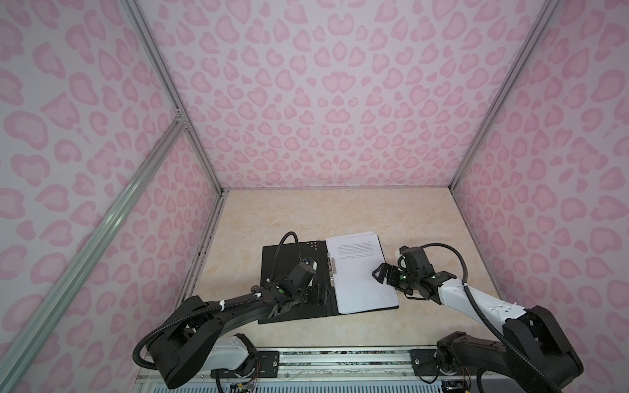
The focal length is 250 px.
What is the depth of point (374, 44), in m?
0.800
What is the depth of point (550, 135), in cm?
74.4
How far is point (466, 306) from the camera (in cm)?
54.8
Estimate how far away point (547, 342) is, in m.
0.453
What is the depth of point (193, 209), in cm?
106.9
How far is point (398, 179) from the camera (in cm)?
123.7
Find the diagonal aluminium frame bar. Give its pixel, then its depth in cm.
(75, 268), 53.2 cm
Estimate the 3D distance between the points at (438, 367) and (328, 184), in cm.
86.1
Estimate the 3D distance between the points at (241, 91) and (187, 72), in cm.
18.5
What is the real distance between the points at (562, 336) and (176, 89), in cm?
123.9
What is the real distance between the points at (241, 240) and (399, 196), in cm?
76.5
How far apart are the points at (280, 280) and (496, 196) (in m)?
0.901
